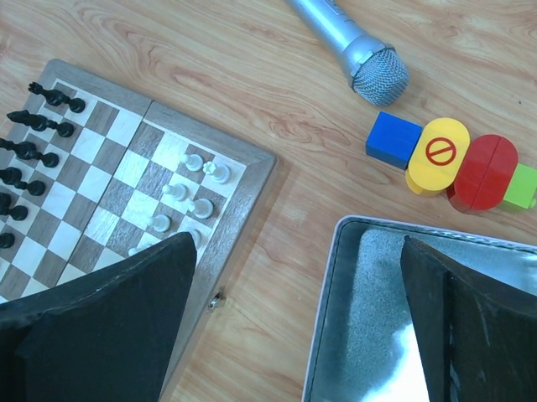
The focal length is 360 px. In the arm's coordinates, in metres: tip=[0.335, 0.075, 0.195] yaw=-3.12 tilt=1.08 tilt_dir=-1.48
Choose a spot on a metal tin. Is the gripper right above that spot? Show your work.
Metal tin: pixel (365, 360)
Spot straight below the gripper: (331, 255)
Error right in the picture ~ 0.023 m
Error up in the picture ~ -0.087 m
Picture right, in the arm's axes = (cos(yaw), sin(yaw)) = (cos(-3.12), sin(-3.12)) = (-1.000, -0.022)
Picture up, in the arm's axes = (-sin(yaw), cos(yaw)) = (0.022, -1.000)
Move = error right * picture right + error up * picture up = 0.023 * (-1.000, -0.022) + (-0.087) * (0.022, -1.000) = (-0.025, 0.086) m
Goal = tip + move = (0.335, 0.075) + (-0.025, 0.086) = (0.310, 0.161) m
Length of the move = sqrt((-0.025)**2 + 0.086**2) = 0.090 m
Lined up (within 0.02 m)? 0.090 >= 0.02, so no
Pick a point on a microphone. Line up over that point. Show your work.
Microphone: pixel (372, 66)
Spot straight below the gripper: (331, 255)
Error right in the picture ~ 0.038 m
Error up in the picture ~ 0.154 m
Picture right, in the arm's axes = (cos(yaw), sin(yaw)) = (cos(-3.12), sin(-3.12)) = (-1.000, -0.022)
Picture up, in the arm's axes = (-sin(yaw), cos(yaw)) = (0.022, -1.000)
Move = error right * picture right + error up * picture up = 0.038 * (-1.000, -0.022) + 0.154 * (0.022, -1.000) = (-0.035, -0.155) m
Goal = tip + move = (0.335, 0.075) + (-0.035, -0.155) = (0.300, -0.080) m
Length of the move = sqrt((-0.035)**2 + (-0.155)**2) = 0.159 m
Already lined up (within 0.02 m)? 0.159 >= 0.02, so no
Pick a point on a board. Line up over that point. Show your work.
Board: pixel (80, 229)
Spot straight below the gripper: (331, 255)
Error right in the picture ~ -0.244 m
Error up in the picture ~ 0.028 m
Picture right, in the arm's axes = (cos(yaw), sin(yaw)) = (cos(-3.12), sin(-3.12)) = (-1.000, -0.022)
Picture up, in the arm's axes = (-sin(yaw), cos(yaw)) = (0.022, -1.000)
Move = error right * picture right + error up * picture up = -0.244 * (-1.000, -0.022) + 0.028 * (0.022, -1.000) = (0.245, -0.023) m
Goal = tip + move = (0.335, 0.075) + (0.245, -0.023) = (0.580, 0.052) m
Length of the move = sqrt(0.245**2 + (-0.023)**2) = 0.246 m
Already lined up (within 0.02 m)? 0.246 >= 0.02, so no
